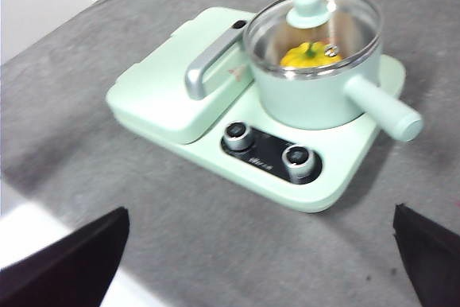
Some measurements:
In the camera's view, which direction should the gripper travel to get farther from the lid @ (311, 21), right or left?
left
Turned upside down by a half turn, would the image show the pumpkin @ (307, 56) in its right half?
no
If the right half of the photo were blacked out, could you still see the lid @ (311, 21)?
no
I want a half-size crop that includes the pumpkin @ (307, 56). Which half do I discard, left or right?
left
